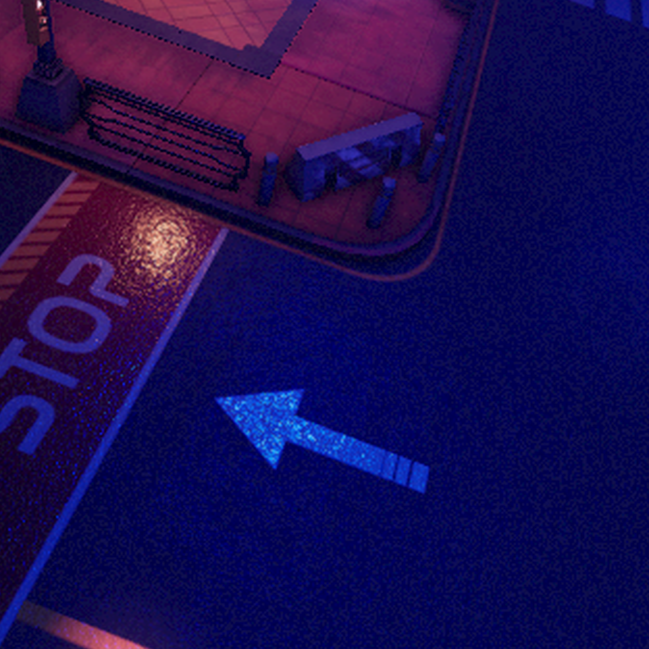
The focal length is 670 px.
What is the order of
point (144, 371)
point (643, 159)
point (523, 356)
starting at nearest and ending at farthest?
point (144, 371) < point (523, 356) < point (643, 159)

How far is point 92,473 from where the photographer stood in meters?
8.40

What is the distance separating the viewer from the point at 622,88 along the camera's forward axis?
14833 mm

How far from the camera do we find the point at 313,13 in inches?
539

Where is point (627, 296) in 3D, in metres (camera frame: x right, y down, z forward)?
(5.23, -0.55, 11.47)

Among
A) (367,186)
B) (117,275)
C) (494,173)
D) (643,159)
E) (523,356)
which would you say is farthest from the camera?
(643,159)

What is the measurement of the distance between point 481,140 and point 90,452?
900 centimetres

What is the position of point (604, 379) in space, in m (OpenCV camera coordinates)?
(4.31, 0.76, 10.49)

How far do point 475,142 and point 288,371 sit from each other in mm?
6388

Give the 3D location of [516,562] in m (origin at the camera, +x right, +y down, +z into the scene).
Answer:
(2.38, 2.80, 8.87)

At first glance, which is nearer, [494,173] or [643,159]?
[494,173]

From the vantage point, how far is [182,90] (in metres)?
11.7

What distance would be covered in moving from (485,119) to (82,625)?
10847 millimetres

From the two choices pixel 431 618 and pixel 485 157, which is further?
pixel 485 157

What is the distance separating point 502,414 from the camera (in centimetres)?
985

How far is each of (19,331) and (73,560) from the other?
2968mm

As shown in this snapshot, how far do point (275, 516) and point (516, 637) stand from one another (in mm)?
3071

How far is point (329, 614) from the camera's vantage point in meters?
8.19

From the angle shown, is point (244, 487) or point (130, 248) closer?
point (244, 487)

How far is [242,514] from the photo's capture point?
851 cm

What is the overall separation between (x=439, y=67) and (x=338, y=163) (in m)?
4.66

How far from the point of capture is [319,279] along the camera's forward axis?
1040 centimetres

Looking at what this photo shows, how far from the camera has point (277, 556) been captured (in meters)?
8.37
